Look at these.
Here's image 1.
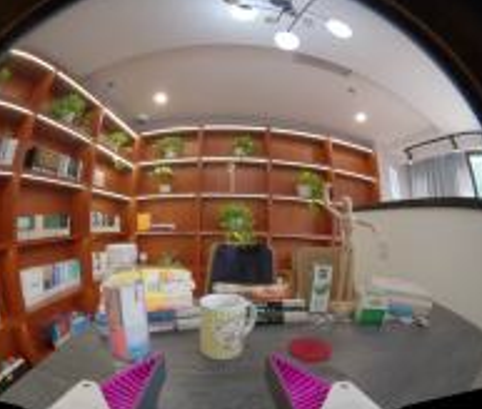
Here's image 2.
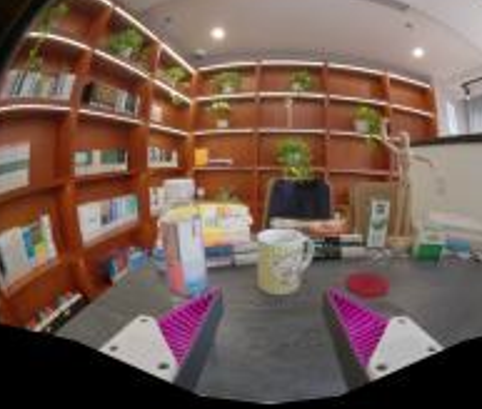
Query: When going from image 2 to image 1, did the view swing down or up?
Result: Up.
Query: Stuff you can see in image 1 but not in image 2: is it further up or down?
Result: Up.
